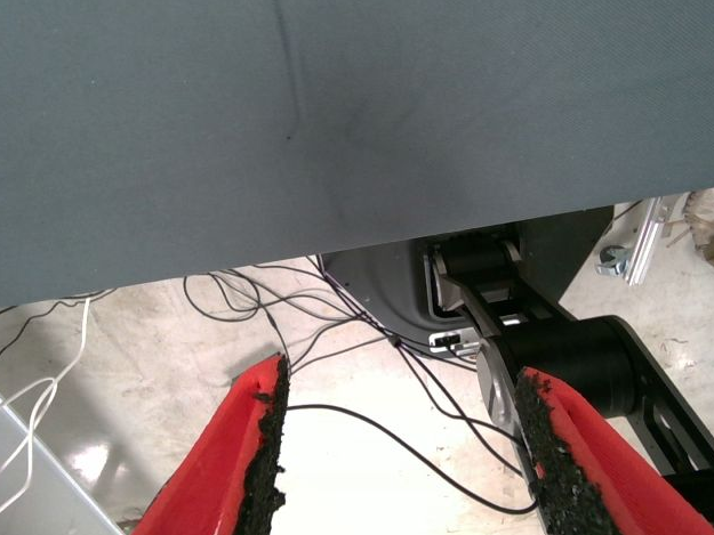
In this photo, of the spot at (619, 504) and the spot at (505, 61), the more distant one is the spot at (505, 61).
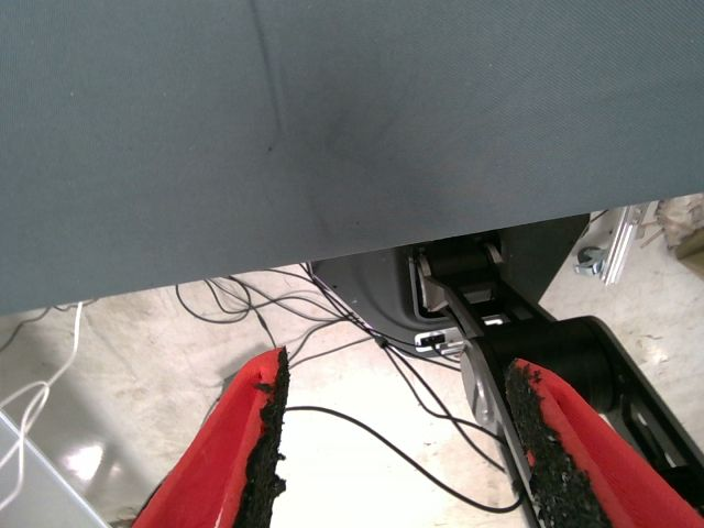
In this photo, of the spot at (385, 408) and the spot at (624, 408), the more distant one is the spot at (385, 408).
